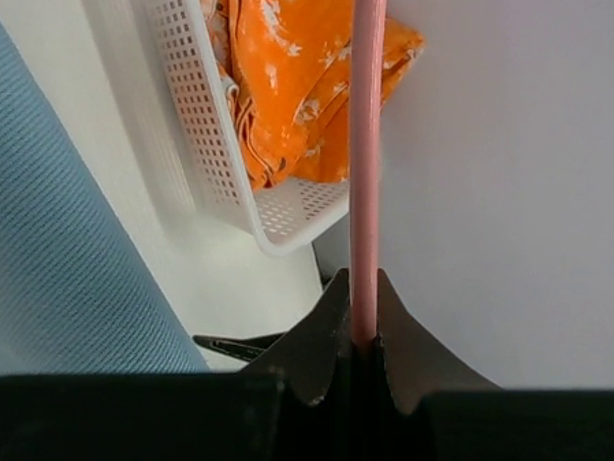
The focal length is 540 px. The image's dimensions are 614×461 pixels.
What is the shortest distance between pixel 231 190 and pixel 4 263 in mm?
385

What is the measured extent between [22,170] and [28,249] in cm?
2.0

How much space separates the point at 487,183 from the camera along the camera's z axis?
635mm

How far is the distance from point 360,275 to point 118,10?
0.49m

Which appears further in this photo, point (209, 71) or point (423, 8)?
point (423, 8)

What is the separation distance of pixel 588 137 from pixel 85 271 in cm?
55.2

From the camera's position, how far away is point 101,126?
1.632 feet

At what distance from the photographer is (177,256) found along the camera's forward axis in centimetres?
57.0

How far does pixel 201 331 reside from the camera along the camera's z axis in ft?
1.97

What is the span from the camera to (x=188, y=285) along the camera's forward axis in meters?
0.58

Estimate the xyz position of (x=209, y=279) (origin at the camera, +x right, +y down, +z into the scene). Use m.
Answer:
(-0.106, 0.054, 0.608)

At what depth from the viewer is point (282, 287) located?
70.8cm

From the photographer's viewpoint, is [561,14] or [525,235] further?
[525,235]

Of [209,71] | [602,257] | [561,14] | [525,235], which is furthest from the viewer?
[525,235]

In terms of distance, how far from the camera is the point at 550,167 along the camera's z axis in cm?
58.4

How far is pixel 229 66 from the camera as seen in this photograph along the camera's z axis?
0.51 m

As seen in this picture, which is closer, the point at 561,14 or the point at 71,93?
the point at 71,93

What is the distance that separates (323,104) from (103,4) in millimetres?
260

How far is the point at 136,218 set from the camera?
52.9 cm

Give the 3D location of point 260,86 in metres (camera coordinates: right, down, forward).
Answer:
(-0.050, -0.159, 0.593)

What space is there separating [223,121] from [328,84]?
20.0 centimetres

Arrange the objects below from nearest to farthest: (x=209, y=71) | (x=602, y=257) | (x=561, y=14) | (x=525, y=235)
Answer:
(x=209, y=71) → (x=561, y=14) → (x=602, y=257) → (x=525, y=235)

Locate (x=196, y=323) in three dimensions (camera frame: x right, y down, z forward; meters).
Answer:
(-0.118, 0.100, 0.594)
